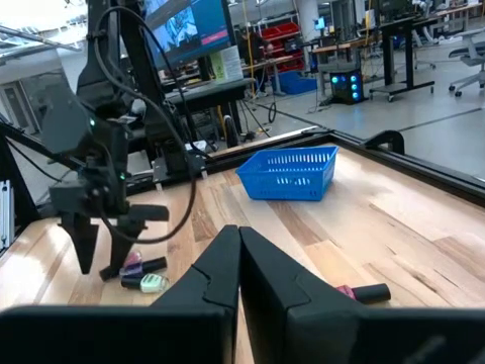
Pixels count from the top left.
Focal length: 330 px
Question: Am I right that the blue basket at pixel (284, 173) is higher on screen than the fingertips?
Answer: yes

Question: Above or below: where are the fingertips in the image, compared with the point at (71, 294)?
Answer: above

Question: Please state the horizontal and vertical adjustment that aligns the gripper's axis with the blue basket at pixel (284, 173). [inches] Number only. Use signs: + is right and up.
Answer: [4.3, -4.4]

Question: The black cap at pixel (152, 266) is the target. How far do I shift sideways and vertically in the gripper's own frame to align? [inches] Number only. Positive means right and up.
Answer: [-3.4, -8.0]

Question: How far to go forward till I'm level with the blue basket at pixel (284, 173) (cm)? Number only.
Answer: 39.6

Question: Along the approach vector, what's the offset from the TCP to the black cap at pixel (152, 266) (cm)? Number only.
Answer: 27.6

